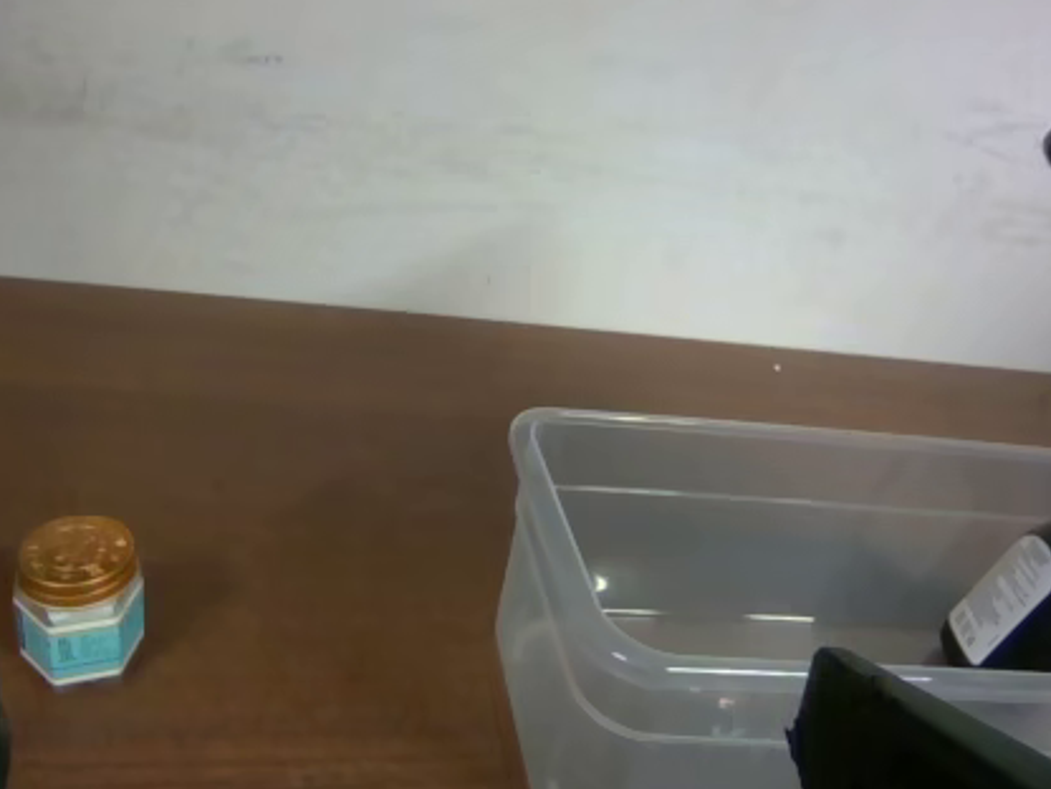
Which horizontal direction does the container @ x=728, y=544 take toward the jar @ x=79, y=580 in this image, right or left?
left

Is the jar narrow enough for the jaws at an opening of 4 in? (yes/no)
yes

